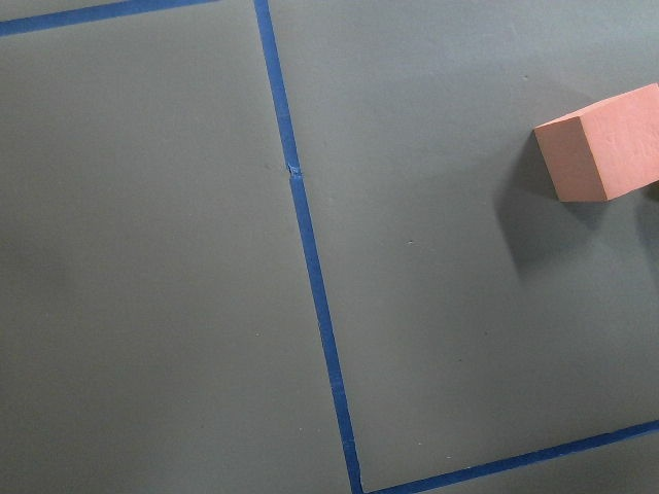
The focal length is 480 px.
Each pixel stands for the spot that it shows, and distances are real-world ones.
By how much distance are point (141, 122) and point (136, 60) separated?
4.4cm

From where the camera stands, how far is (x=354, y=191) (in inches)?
14.24

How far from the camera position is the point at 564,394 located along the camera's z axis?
0.387 meters

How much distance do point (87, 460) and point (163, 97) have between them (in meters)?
0.274

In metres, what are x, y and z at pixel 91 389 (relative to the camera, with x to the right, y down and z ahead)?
(-0.176, 0.103, 0.352)

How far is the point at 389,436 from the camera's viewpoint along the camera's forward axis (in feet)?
1.232

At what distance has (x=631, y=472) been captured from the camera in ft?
1.302

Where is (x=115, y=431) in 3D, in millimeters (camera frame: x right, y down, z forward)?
(-159, 135, 356)

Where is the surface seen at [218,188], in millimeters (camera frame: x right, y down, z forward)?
(-82, -45, 352)

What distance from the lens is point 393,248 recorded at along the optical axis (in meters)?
0.367

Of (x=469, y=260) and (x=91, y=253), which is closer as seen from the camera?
(x=91, y=253)

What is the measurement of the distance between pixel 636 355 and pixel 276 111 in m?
0.349

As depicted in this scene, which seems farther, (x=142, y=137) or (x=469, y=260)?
(x=469, y=260)

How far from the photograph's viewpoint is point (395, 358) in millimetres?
372

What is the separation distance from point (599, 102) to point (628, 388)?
0.232 metres

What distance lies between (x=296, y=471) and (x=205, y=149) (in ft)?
0.834

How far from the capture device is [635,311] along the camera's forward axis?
0.389 m

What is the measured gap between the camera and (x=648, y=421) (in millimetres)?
396

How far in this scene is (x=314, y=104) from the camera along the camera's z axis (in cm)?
35.5

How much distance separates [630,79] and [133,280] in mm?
413
